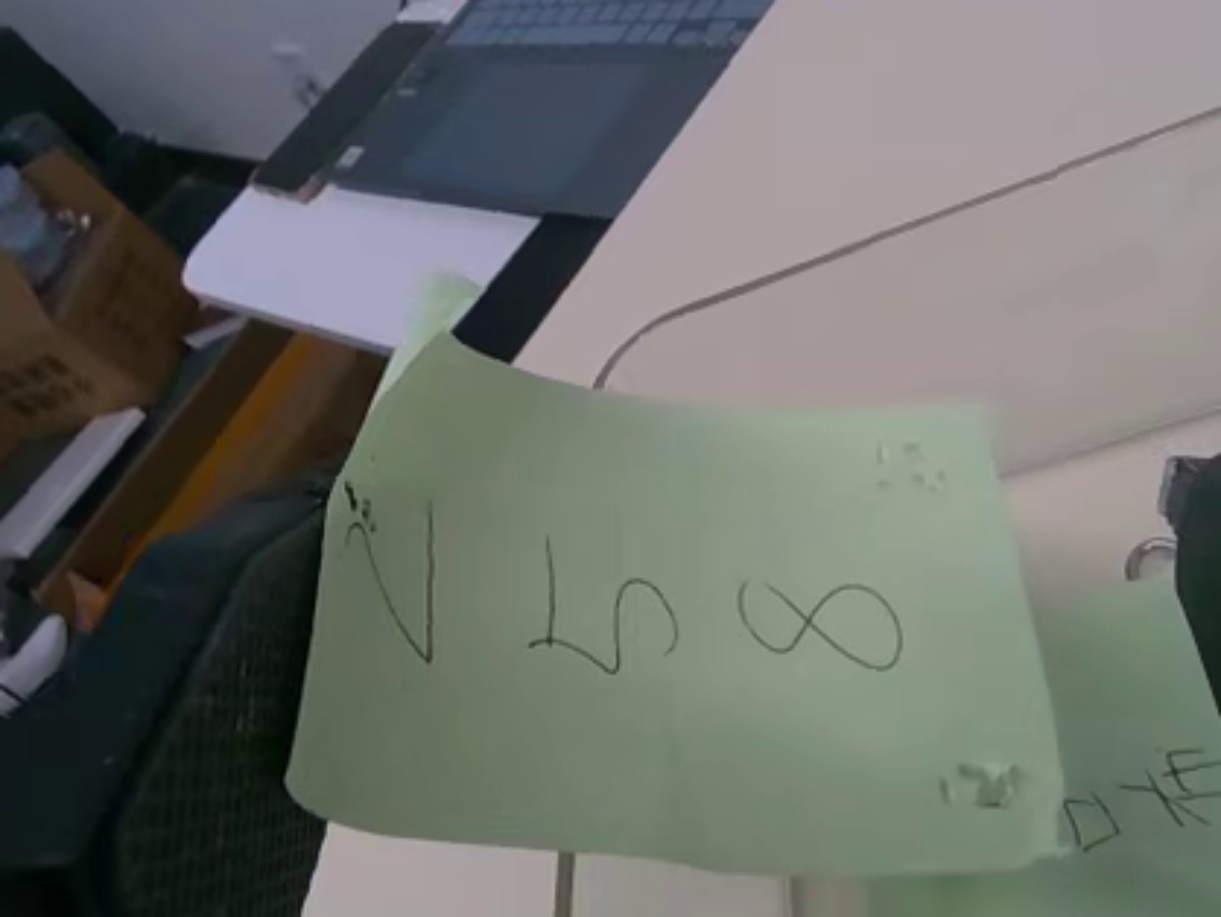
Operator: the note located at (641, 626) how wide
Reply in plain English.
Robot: For the note located at (641, 626), the width is 0.057 m.
